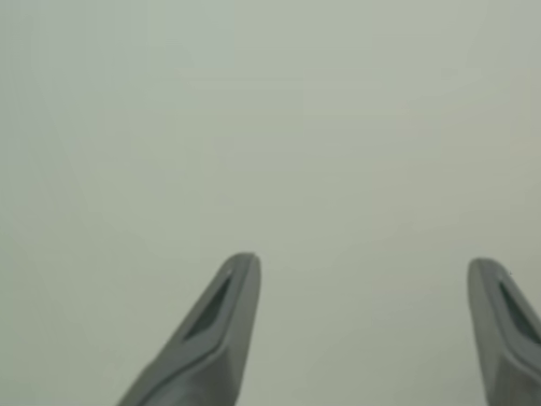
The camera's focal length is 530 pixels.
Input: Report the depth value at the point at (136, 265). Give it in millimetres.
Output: 764 mm
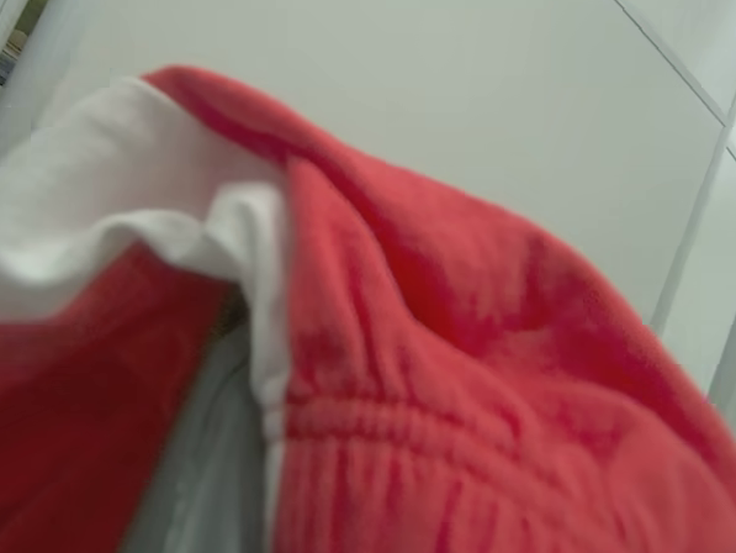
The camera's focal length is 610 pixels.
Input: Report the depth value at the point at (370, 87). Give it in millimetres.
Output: 640 mm
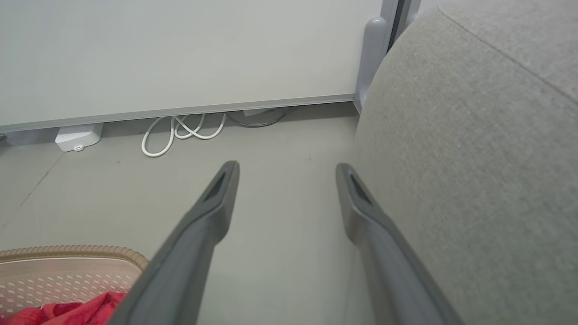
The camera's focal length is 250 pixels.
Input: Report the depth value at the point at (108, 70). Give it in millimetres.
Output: 474 mm
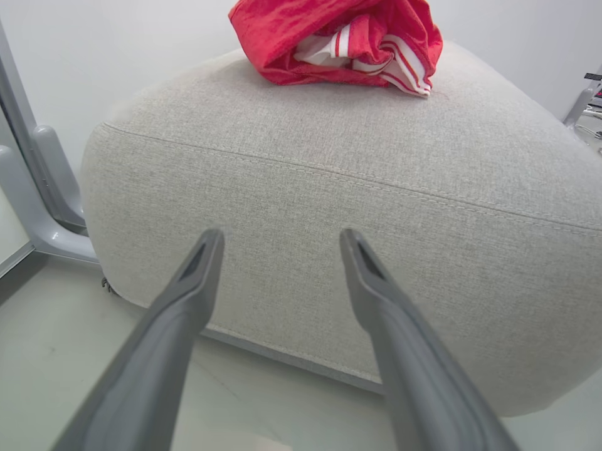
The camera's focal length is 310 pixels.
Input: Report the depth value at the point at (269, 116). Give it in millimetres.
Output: 273 mm
